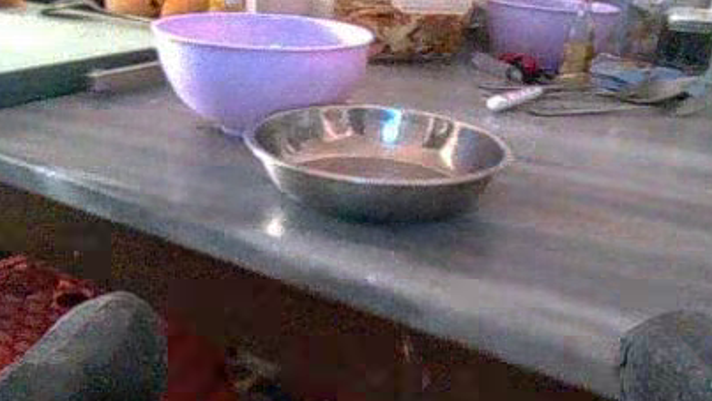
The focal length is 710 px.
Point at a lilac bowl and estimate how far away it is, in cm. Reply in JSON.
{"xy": [241, 68], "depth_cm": 40.5}
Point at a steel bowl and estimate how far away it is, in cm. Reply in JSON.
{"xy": [359, 161], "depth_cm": 40.8}
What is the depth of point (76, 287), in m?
0.74
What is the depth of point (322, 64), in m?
0.41
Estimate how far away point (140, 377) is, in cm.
8.9
